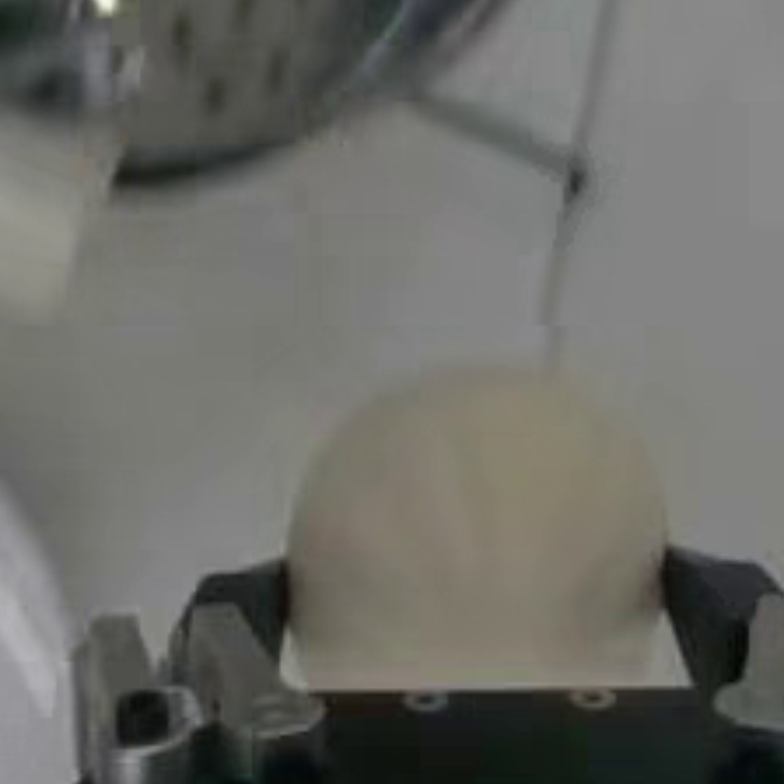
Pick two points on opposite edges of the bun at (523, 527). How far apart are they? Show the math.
Real size ~ 7.5 cm
Edges: (288, 532), (666, 524)
Apparent size = sqrt((666 - 288)**2 + (532 - 524)**2) = 378 px
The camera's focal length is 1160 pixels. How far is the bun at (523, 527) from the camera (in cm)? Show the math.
Depth = focal length * real size / apparent size = 1160 * 7.5 / 378 = 23.0 cm
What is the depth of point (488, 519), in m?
0.223
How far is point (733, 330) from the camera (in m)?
0.603
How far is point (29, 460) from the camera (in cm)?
46.5
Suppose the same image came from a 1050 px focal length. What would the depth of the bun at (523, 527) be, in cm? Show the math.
Depth = focal length * real size / apparent size = 1050 * 7.5 / 378 = 20.8 cm
